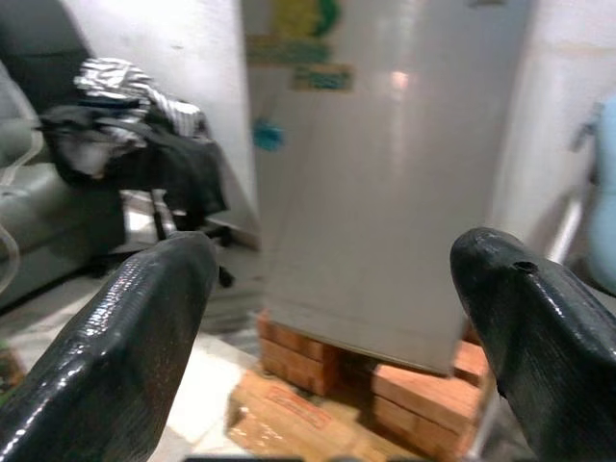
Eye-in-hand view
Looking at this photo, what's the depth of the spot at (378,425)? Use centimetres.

92.9 centimetres

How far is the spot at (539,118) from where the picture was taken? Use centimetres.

92.7 centimetres

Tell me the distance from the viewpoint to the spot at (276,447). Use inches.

35.3 inches

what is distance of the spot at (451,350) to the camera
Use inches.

31.8 inches

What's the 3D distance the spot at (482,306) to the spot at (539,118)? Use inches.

40.4 inches

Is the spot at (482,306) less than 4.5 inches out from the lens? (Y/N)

Y

